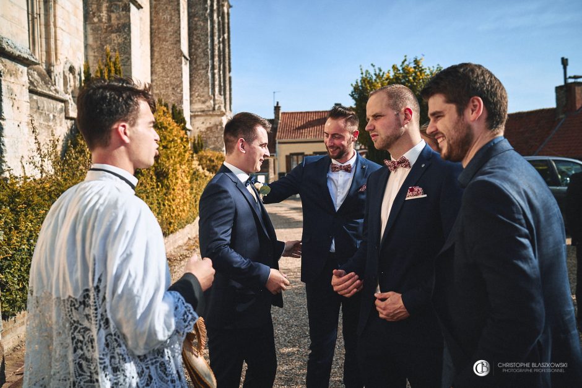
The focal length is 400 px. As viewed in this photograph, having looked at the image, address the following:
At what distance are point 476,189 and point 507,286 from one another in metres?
0.34

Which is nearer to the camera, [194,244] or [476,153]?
[476,153]

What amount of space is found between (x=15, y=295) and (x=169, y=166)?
5087 millimetres

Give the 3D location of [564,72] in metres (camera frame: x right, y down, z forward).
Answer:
(14.33, -6.35, 21.02)

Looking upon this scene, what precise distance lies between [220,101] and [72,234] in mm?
21483

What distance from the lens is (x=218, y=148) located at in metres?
21.3

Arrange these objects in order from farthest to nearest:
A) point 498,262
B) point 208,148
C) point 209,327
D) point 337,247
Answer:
point 208,148 > point 337,247 > point 209,327 > point 498,262

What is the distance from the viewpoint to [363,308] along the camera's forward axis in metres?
2.45

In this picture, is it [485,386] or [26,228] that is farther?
[26,228]

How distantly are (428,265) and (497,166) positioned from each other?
89 centimetres

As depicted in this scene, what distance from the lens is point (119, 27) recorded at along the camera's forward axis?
1195 cm

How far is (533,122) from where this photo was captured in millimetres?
23156

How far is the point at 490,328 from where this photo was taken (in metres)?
1.38

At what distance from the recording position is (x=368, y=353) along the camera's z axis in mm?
2352

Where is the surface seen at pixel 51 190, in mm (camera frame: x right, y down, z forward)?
(-2868, -37, 4801)

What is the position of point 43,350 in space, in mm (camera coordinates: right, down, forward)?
(-931, 590, 1512)

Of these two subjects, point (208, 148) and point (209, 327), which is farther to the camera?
point (208, 148)

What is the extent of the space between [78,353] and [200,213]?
132 cm

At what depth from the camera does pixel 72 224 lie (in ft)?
4.67

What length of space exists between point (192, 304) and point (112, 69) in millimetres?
9865

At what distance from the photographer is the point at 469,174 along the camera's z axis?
1.62 m

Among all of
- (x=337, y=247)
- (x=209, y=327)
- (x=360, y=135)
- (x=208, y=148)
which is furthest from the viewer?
(x=208, y=148)

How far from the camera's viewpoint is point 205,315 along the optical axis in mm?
2619
